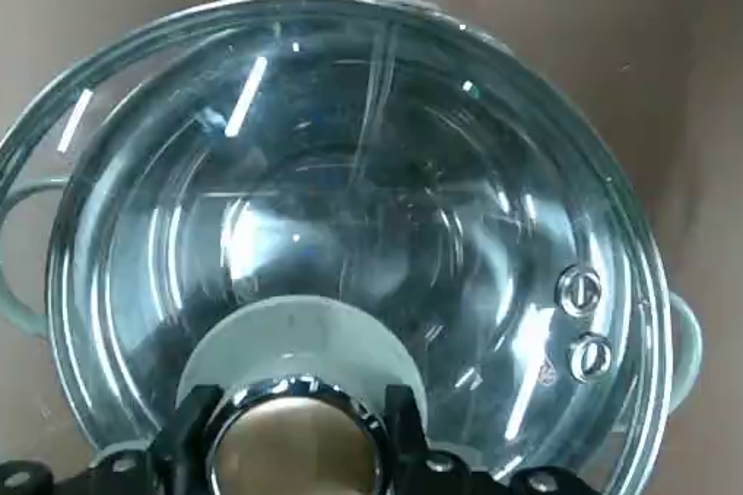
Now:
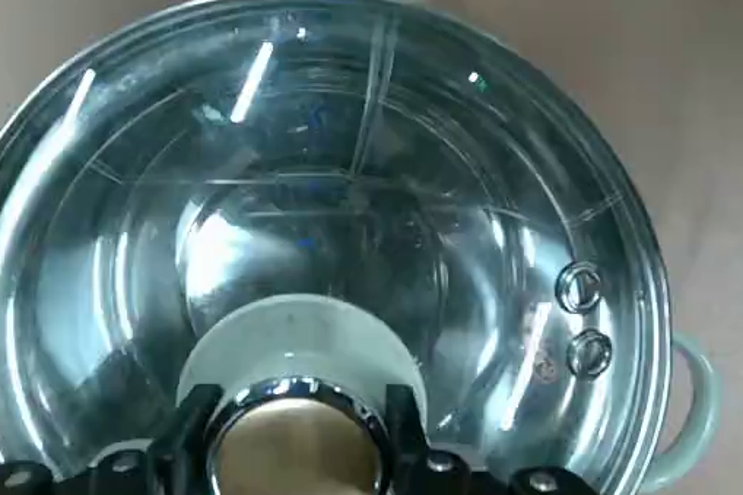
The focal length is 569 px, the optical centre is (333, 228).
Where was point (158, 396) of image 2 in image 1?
hidden
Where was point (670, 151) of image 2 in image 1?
[667, 133]
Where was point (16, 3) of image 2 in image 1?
[70, 16]
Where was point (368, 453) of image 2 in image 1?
moved
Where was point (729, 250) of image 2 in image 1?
[724, 223]
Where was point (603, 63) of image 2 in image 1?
[603, 54]
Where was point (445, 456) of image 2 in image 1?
on the gripper
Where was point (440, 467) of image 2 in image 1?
on the gripper
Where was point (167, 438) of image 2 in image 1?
on the gripper
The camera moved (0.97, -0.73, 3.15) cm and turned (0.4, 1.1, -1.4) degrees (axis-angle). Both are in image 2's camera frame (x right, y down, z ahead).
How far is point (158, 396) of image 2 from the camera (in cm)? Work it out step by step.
Match in image 1: hidden, so can't triangulate
Depth ≈ 23.4 cm
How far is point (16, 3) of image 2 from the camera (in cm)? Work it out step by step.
Match in image 1: (70, 16)
Lens distortion: small
Corrected for the turn = (70, 16) rotated by (-0.4, -1.1, 1.4) degrees = (63, 12)
Parallax in x = 63 − 16 = 47 px
Pixels from centre = 63 − 333 = -270 px
Depth = (focal length × move right − pixels from centre × move ahead) / parallax = (569 × 0.97 − (-270) × 3.15) / 47 = (551.93 − (-850.5)) / 47 = 1402.43 / 47 = 29.8 cm
